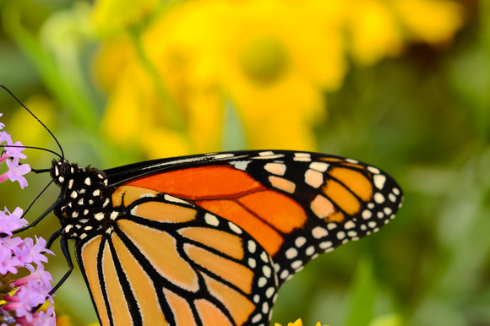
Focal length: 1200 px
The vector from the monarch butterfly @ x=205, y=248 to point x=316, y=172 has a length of 0.026 m.
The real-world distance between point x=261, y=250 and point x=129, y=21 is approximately 0.062 m.
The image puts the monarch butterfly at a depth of 0.232 m.
